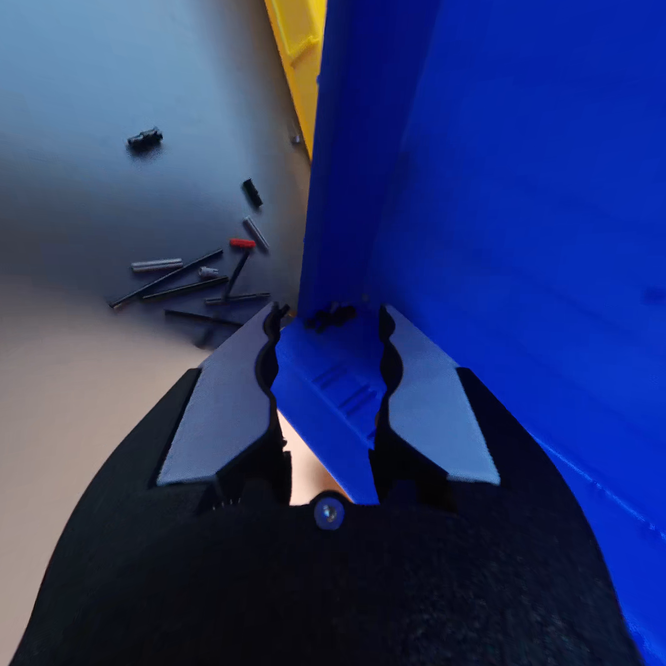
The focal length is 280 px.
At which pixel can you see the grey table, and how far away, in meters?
(90,360), 0.130 meters

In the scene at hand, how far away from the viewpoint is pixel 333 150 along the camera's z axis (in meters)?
0.129

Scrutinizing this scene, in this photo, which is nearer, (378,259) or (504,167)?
(504,167)

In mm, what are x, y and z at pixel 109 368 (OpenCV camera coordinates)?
(-108, 17, 136)

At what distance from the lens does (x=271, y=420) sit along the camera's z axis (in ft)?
0.243

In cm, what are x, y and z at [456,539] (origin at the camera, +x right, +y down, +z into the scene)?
(2.1, 3.6, 4.8)

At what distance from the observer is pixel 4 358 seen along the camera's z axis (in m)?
0.112

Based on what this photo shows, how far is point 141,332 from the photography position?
0.144 metres

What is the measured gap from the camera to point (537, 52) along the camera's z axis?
10.3cm

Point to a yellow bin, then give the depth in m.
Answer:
(295,54), 0.154 m

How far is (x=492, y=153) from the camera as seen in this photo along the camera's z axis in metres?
0.126

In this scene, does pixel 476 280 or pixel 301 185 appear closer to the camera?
pixel 476 280

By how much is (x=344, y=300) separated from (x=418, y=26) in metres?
0.142

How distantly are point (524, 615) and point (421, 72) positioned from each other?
0.605ft

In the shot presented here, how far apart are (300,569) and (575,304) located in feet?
0.503

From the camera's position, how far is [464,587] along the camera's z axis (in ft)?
0.141

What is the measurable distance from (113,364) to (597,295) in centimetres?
22.5

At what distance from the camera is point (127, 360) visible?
140 mm
